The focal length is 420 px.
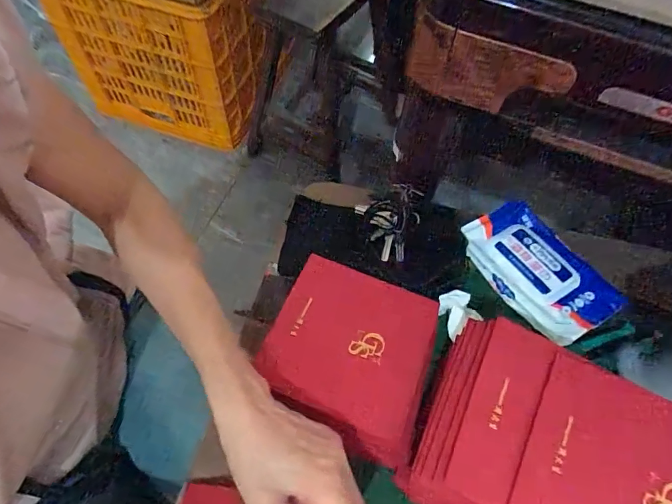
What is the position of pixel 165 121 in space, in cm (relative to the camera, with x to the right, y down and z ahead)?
(-47.3, -36.3, 116.7)

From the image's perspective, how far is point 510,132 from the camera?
1.301 feet

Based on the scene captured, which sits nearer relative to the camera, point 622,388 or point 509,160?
point 622,388

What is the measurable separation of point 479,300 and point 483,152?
0.162 m

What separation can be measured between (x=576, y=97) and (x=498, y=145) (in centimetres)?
8.3

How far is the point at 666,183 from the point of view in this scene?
373 mm

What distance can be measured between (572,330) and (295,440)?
1.003ft

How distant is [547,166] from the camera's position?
0.409 metres

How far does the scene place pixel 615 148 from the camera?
364mm

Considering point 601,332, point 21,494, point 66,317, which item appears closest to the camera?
point 66,317

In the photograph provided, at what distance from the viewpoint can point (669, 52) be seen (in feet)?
0.974

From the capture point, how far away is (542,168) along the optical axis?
0.415 meters

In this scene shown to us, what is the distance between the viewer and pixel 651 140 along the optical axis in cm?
34.5

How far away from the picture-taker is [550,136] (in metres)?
0.378

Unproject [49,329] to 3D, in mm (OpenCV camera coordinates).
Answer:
(-210, 57, 308)

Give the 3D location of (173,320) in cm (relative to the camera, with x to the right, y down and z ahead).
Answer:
(-13.3, 5.6, 34.4)

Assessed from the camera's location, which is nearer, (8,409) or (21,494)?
(8,409)

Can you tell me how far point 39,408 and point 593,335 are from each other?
502 millimetres

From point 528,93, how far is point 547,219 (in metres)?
0.158

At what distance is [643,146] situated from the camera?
1.154 ft

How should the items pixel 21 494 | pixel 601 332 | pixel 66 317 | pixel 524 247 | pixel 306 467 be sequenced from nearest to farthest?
pixel 306 467 < pixel 66 317 < pixel 21 494 < pixel 601 332 < pixel 524 247

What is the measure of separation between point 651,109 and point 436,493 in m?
0.350

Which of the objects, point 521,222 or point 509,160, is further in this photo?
point 521,222
